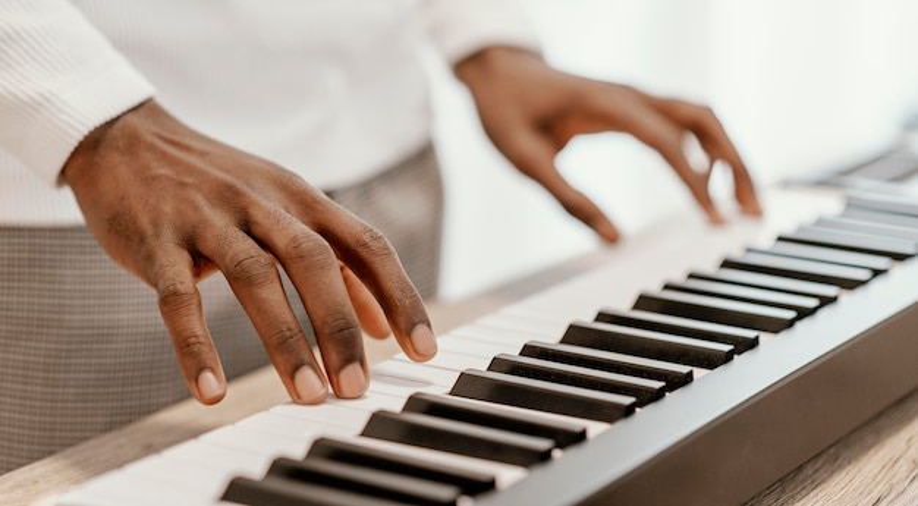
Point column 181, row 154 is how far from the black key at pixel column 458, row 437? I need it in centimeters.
About 25.2 centimeters
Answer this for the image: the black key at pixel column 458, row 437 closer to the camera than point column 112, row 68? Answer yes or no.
Yes
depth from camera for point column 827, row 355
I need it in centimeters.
About 102.1 centimeters
